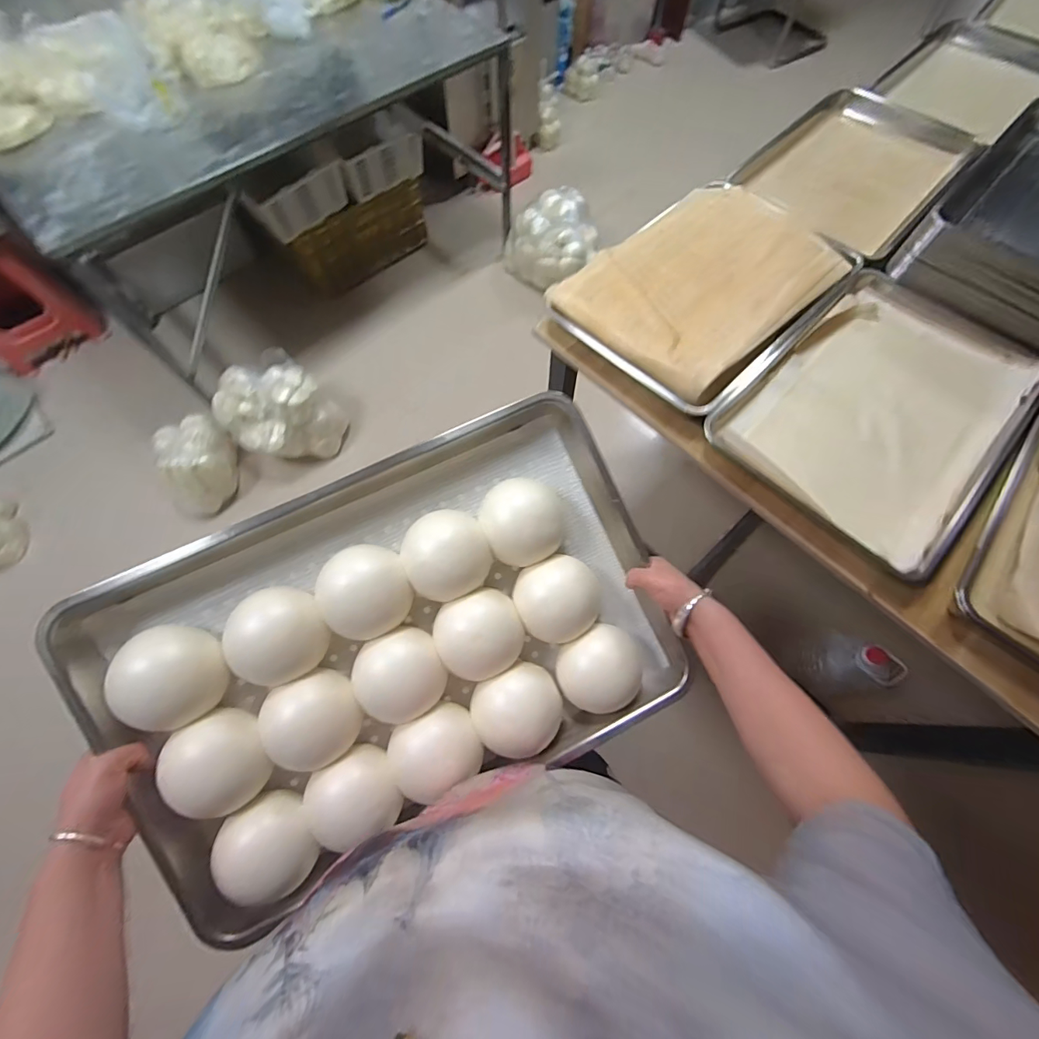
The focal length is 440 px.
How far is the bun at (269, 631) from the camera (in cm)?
47.2
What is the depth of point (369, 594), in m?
0.457
